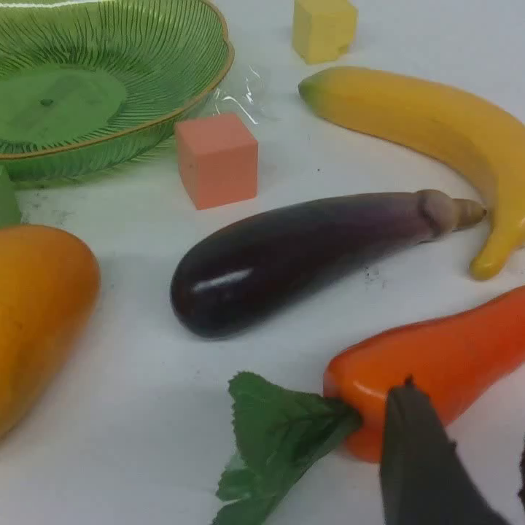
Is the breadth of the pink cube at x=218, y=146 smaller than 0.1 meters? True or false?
True.
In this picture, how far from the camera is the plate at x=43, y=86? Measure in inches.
18.1 inches.
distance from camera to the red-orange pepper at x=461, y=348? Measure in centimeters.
23.9 centimeters.
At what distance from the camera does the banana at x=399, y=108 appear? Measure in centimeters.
37.4 centimeters.
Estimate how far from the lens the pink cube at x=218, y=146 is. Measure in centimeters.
33.4 centimeters.
